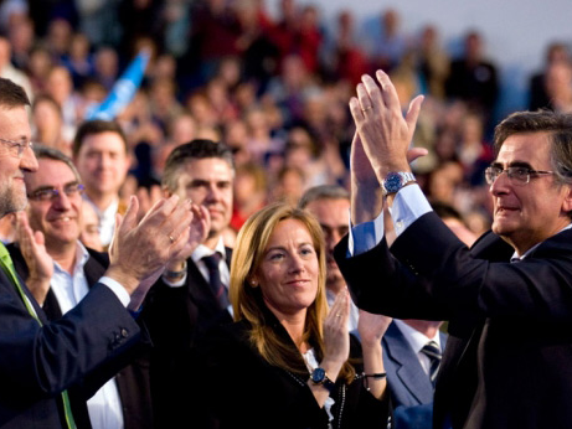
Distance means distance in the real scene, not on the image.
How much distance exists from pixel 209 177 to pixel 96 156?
31.7 inches

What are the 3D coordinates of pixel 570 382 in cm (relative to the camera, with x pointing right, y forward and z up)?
(76, 279, -45)

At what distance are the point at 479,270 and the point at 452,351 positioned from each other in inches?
18.1

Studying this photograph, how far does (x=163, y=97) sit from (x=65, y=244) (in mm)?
6489

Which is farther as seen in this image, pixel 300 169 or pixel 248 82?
pixel 248 82

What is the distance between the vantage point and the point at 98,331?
2715 mm

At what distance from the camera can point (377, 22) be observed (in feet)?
46.9

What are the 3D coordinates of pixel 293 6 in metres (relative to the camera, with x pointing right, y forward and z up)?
(0.10, 13.57, 2.72)

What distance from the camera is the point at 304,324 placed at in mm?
4052

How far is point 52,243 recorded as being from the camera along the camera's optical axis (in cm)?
449

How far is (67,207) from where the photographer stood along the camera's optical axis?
448cm

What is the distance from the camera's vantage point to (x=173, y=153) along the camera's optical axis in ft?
17.5

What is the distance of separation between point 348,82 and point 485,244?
10052mm

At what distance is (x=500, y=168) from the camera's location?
3.07 metres

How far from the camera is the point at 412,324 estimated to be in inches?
171

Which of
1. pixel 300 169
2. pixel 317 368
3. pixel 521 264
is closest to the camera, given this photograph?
pixel 521 264

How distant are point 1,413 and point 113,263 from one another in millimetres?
504

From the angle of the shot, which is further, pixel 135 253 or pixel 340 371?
pixel 340 371

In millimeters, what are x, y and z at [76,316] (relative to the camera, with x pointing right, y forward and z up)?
(-555, 2724, -271)

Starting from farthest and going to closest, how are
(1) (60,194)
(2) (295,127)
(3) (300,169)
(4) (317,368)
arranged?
(2) (295,127) → (3) (300,169) → (1) (60,194) → (4) (317,368)

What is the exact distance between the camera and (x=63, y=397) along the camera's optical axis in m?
2.98

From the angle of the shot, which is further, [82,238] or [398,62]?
[398,62]

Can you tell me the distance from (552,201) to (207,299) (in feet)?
6.34
